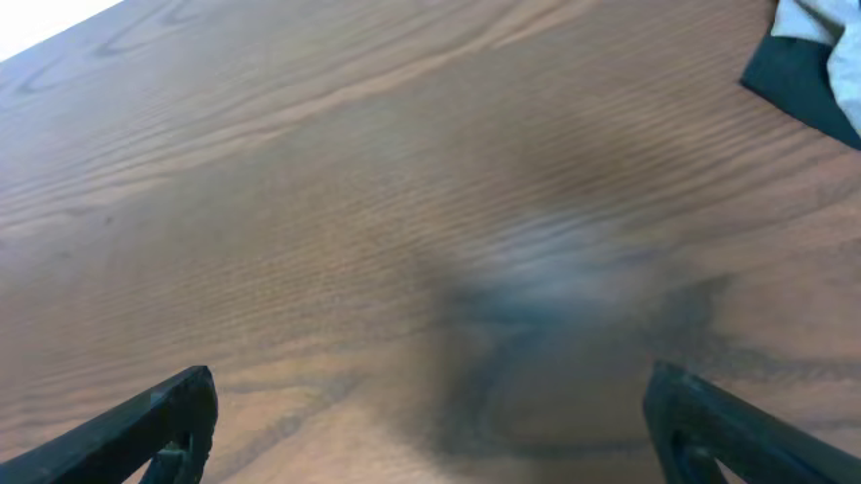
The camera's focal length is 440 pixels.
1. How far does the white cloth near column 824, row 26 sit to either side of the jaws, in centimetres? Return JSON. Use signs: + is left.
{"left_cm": -17.7}
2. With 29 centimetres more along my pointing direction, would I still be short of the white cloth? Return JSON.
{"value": false}
